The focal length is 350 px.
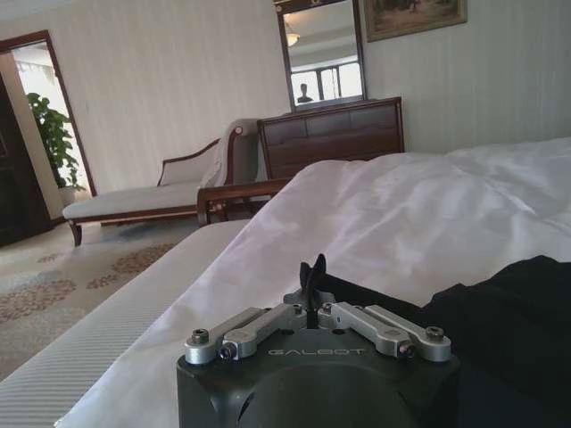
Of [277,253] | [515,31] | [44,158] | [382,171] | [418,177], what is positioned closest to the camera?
[277,253]

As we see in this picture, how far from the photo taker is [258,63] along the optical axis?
3.238m

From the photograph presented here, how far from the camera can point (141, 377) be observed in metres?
0.257

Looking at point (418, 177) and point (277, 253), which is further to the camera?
point (418, 177)

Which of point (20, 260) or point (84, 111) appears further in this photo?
point (84, 111)

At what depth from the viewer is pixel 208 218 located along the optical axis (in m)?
1.575

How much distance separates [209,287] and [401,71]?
10.404 ft

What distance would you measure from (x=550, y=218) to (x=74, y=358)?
850mm

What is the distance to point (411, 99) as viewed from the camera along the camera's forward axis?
122.41 inches

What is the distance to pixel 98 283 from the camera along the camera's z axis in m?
2.281

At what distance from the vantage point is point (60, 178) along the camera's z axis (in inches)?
192.33

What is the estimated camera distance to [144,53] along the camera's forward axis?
11.120ft

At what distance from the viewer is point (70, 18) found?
341.1cm

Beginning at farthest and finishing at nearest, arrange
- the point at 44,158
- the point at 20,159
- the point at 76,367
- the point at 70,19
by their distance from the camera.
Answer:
the point at 44,158 > the point at 20,159 > the point at 70,19 > the point at 76,367

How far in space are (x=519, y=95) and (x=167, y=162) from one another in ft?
10.802

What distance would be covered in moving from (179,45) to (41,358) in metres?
3.292

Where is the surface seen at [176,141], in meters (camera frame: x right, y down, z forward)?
(-1.136, -0.790, 3.581)

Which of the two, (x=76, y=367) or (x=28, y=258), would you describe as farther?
(x=28, y=258)

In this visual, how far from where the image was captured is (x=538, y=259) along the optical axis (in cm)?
36.2

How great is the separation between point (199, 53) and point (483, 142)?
272.7 cm

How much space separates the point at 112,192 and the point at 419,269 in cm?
382.9

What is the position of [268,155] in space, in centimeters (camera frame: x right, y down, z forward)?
(-16.3, -53.3, 298.0)

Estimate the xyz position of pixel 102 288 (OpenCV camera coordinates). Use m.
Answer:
(-1.161, 0.439, 2.188)
